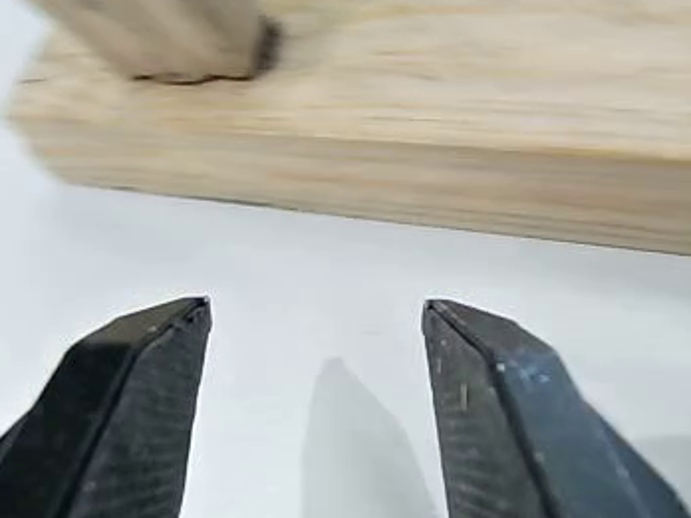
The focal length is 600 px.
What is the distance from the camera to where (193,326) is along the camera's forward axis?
3.53 inches

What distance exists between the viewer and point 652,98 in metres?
0.112

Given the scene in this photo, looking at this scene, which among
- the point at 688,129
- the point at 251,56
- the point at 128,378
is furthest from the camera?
the point at 251,56

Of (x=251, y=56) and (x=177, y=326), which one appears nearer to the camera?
(x=177, y=326)

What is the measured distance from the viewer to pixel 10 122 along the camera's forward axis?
161 mm

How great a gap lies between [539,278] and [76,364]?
0.094 meters

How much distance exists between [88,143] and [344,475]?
108mm

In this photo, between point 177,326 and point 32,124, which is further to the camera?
point 32,124

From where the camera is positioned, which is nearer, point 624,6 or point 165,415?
point 165,415

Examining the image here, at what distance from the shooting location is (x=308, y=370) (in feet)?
0.420

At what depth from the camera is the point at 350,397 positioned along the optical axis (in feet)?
0.402

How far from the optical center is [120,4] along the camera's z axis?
0.416 ft

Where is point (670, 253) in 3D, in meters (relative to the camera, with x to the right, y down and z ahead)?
(0.066, -0.001, 0.125)

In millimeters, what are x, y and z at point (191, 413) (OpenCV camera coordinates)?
(-23, 23, 89)

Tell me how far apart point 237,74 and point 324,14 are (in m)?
0.026

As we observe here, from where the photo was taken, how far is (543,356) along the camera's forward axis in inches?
2.79

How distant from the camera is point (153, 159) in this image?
15.6 centimetres

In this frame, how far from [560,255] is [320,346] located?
0.181 feet

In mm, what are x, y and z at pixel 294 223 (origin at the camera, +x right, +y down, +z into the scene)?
(-13, -9, 152)

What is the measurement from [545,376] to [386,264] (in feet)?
0.242

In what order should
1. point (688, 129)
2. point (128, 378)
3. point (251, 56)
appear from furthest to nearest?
1. point (251, 56)
2. point (688, 129)
3. point (128, 378)

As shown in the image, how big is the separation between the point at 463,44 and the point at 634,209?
0.161 ft

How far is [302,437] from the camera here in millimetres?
120
